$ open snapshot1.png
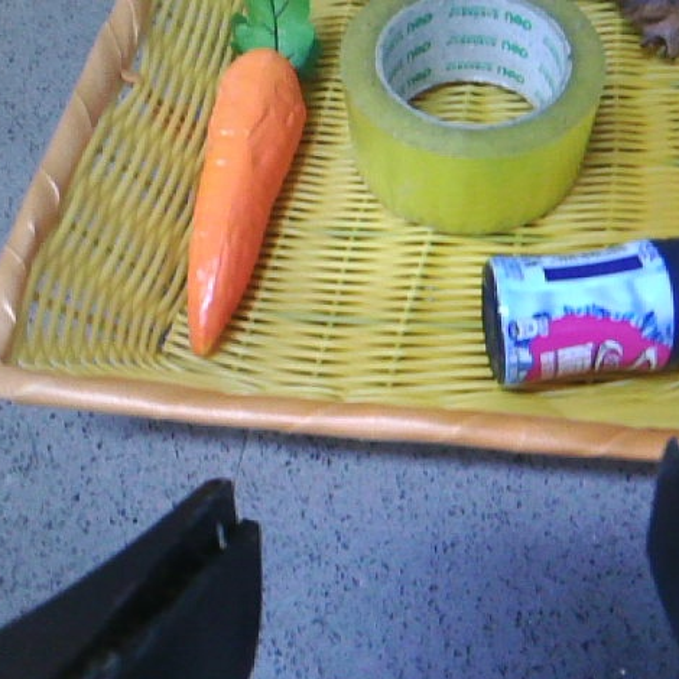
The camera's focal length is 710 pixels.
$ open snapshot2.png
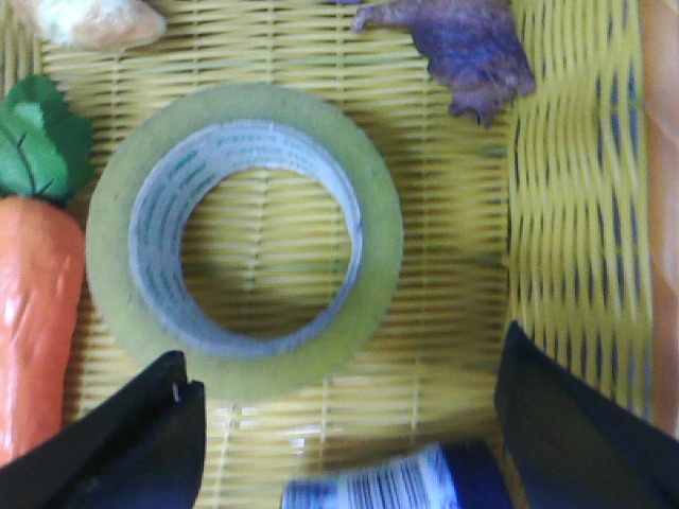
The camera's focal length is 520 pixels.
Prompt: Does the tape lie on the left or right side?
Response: Left

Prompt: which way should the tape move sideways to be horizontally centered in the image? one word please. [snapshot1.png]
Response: Left

